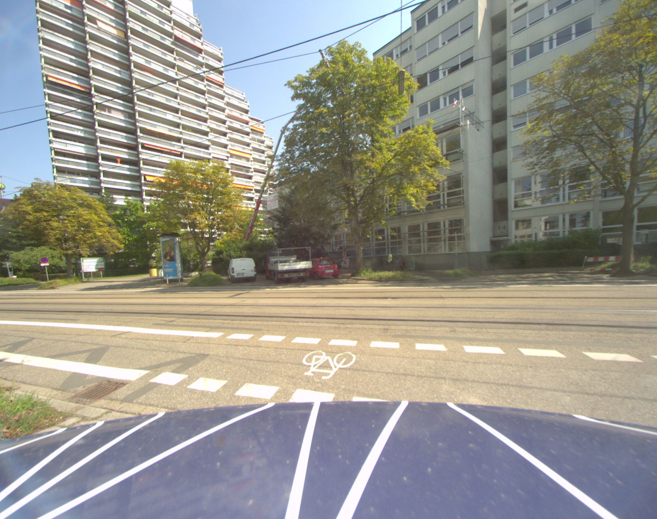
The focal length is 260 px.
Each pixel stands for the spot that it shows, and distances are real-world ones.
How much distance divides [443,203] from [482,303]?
17528 mm

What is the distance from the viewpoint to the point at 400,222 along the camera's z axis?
25.5 metres

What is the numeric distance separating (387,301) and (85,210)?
37.1 meters

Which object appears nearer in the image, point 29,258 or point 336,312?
point 336,312

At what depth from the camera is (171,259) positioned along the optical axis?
21.2 meters

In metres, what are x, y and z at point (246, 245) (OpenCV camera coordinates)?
(-8.90, -1.41, 27.67)

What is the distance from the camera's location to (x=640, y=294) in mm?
7659

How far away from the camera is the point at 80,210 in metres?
25.0

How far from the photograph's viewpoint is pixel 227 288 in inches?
630

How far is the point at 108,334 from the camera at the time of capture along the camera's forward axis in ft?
20.1

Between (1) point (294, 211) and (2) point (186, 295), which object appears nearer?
(2) point (186, 295)

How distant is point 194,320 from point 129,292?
12.3 metres

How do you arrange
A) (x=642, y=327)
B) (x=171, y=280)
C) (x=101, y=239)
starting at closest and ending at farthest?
(x=642, y=327), (x=171, y=280), (x=101, y=239)

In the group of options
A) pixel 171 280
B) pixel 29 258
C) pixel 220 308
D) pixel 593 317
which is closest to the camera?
pixel 593 317

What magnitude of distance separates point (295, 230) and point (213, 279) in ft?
23.8

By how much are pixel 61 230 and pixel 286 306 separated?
34751 mm

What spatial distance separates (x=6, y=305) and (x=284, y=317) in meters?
16.2

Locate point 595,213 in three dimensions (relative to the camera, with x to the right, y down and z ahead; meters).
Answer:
(21.11, -3.56, 21.78)

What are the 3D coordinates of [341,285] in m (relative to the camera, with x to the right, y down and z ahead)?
(0.64, 1.39, 13.44)

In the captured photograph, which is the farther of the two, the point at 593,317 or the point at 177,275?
the point at 177,275

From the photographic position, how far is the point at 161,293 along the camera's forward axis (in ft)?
48.4

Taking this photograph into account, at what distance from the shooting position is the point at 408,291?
996 centimetres

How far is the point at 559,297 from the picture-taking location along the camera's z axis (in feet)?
25.4
